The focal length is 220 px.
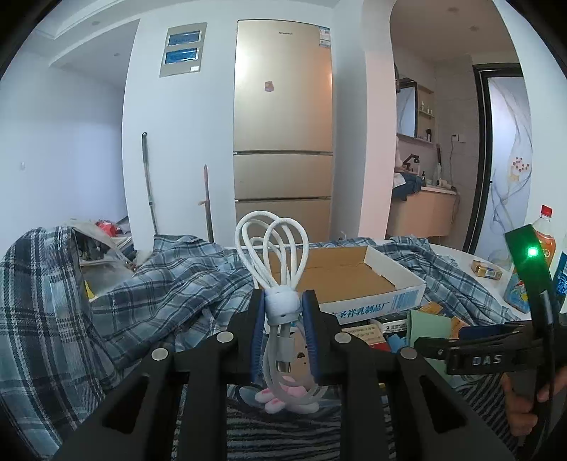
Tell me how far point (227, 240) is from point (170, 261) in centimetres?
135.2

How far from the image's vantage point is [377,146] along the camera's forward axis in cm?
118.8

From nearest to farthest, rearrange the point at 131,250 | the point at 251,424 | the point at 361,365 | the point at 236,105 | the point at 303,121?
the point at 361,365, the point at 251,424, the point at 131,250, the point at 236,105, the point at 303,121

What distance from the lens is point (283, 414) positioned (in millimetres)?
141

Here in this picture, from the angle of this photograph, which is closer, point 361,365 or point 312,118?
point 361,365

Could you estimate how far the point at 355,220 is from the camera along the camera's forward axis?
142.2cm

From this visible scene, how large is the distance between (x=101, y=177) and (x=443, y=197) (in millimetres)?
4103

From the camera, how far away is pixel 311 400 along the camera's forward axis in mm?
94

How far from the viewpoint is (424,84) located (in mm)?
1420

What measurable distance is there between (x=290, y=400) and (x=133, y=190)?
71.31 inches

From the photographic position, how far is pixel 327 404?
15.2cm

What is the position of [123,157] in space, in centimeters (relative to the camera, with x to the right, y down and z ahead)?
(-124.8, -63.5, 127.4)

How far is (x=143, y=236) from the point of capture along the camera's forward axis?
5.041 ft

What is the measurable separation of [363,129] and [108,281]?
1.425 meters

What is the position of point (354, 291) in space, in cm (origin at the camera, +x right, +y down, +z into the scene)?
(11.9, 8.7, 34.4)

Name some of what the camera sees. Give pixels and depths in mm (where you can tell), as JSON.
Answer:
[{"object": "gold fridge", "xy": [283, 117], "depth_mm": 976}, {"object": "box", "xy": [375, 283], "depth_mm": 362}, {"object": "white cable", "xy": [271, 255]}, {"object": "plaid cloth", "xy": [170, 283], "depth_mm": 318}]

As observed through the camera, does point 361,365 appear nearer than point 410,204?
Yes

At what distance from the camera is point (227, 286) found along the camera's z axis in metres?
0.340
